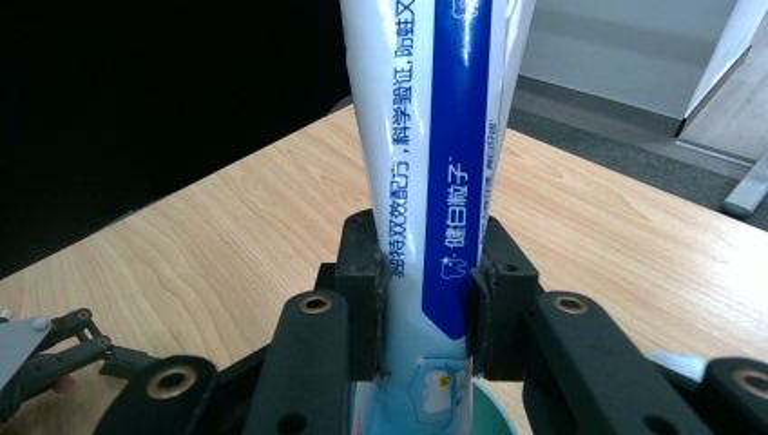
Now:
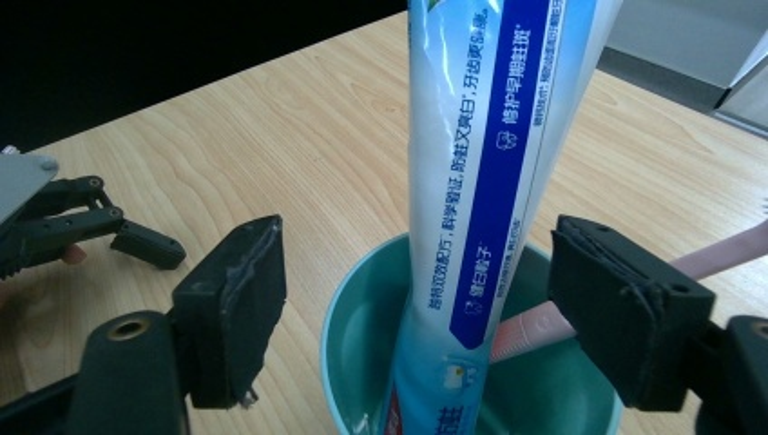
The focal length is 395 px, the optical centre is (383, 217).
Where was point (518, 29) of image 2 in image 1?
moved
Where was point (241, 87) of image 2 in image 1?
[219, 187]
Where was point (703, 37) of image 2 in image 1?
[652, 74]
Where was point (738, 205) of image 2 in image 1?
[674, 271]
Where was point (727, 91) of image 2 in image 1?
[683, 121]
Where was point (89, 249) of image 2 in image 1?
[79, 376]
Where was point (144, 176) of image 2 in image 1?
[130, 288]
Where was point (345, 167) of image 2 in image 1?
[318, 263]
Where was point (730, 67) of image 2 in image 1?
[681, 100]
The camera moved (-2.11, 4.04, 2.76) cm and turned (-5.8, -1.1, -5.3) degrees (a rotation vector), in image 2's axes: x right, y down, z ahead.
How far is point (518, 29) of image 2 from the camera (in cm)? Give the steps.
Match in image 1: it moved, so can't triangulate
Depth: about 9.0 cm
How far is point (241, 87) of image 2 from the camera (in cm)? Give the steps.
Match in image 1: (219, 187)
Lens distortion: small
Corrected for the turn = (219, 187) rotated by (5.8, 1.1, 5.3) degrees = (231, 132)
Shift in y = 132 - 87 = 45 px
Pixels from centre = 132 - 217 = -85 px
Depth = (focal length * move down - pixels from centre * move ahead) / shift = (395 * 4.04 - (-85) * 2.76) / 45 = (1595.8 - (-234.6)) / 45 = 1830.4 / 45 = 40.7 cm
